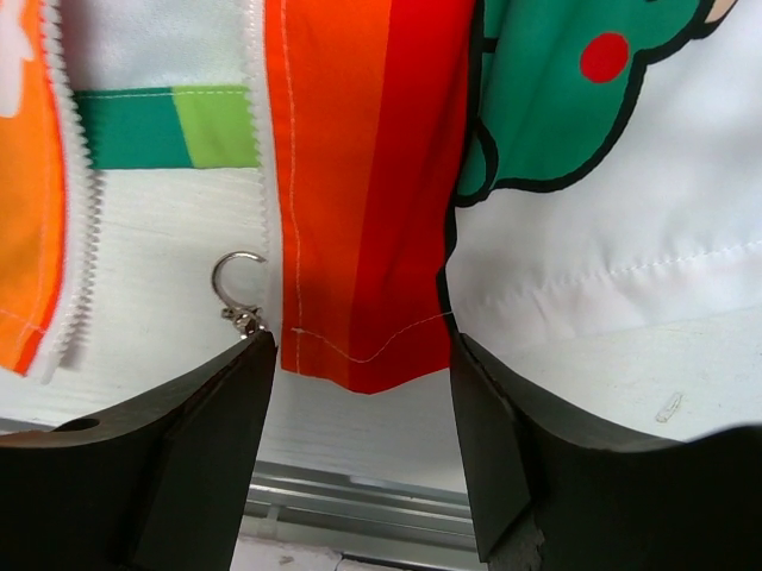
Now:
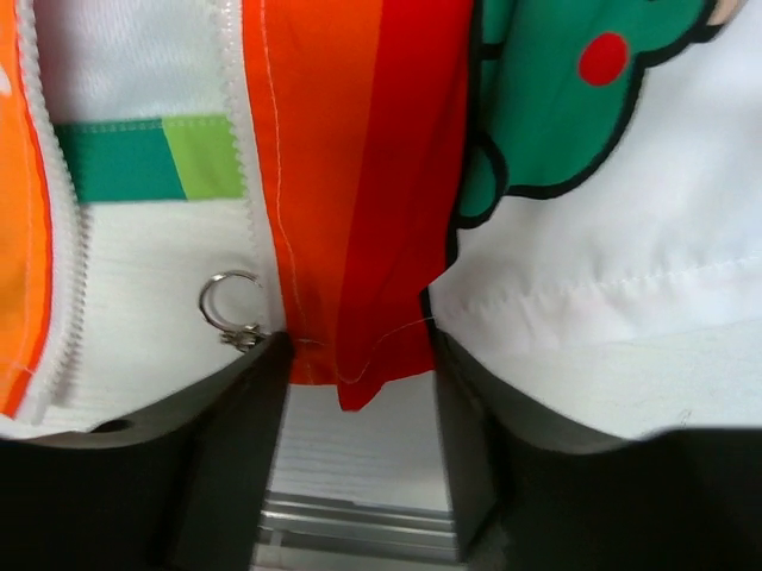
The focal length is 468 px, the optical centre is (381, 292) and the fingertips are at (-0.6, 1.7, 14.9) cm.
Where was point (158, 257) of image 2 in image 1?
[168, 225]
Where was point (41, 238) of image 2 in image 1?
[56, 201]
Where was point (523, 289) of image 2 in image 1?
[536, 282]
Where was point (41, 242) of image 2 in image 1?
[56, 205]
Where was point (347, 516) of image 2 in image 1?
[349, 495]
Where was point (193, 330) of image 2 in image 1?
[199, 302]
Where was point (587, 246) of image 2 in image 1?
[594, 236]
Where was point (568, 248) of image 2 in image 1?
[575, 238]
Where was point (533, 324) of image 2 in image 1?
[548, 315]
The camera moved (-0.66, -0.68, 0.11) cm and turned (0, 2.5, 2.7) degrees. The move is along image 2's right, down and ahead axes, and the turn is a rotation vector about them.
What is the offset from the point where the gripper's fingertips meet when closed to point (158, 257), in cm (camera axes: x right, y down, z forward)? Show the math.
Same point in image 1: (168, 225)
Lens distortion: small
Corrected for the turn = (168, 225) rotated by (0, -2.5, -2.7) degrees = (140, 234)
Disparity in y = 234 - 257 = -23 px
Pixels from centre = 234 - 292 = -58 px
Depth = (focal length * move down - pixels from centre * move ahead) / disparity = (468 * (-0.68) - (-58) * 0.11) / (-23) = (-318.24 - (-6.38)) / (-23) = -311.86 / (-23) = 13.6 cm
Right of the camera = (x - centre x) * depth / focal length = (158 - 381) * 13.6 / 468 = -6.5 cm
Down from the camera = (y - centre y) * depth / focal length = (257 - 292) * 13.6 / 468 = -1.0 cm
Offset = (right, down, depth) - fingertips = (-6.5, -1.0, 13.6) - (-0.6, 1.7, 14.9) = (-5.9, -2.7, -1.3) cm
Is that point where the fingertips would close? no
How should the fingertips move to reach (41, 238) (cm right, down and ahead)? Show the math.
Same point in image 1: (56, 201)
Lens distortion: small
Corrected for the turn = (56, 201) rotated by (0, -2.5, -2.7) degrees = (21, 214)
Disparity in y = 214 - 238 = -24 px
Pixels from centre = 214 - 292 = -78 px
Depth = (focal length * move down - pixels from centre * move ahead) / disparity = (468 * (-0.68) - (-78) * 0.11) / (-24) = (-318.24 - (-8.58)) / (-24) = -309.66 / (-24) = 12.9 cm
Right of the camera = (x - centre x) * depth / focal length = (41 - 381) * 12.9 / 468 = -9.4 cm
Down from the camera = (y - centre y) * depth / focal length = (238 - 292) * 12.9 / 468 = -1.5 cm
Offset = (right, down, depth) - fingertips = (-9.4, -1.5, 12.9) - (-0.6, 1.7, 14.9) = (-8.8, -3.2, -2.0) cm
Is that point where the fingertips would close? no
